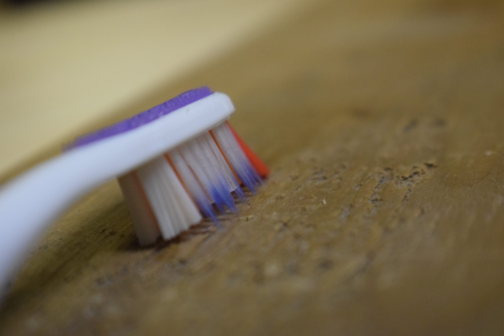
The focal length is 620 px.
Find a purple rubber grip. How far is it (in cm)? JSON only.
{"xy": [142, 117], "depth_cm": 11.1}
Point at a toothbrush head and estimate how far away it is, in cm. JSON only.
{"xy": [183, 165], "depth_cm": 12.0}
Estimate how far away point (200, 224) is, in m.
0.12
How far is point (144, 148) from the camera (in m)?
0.11
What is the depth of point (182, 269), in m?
0.11
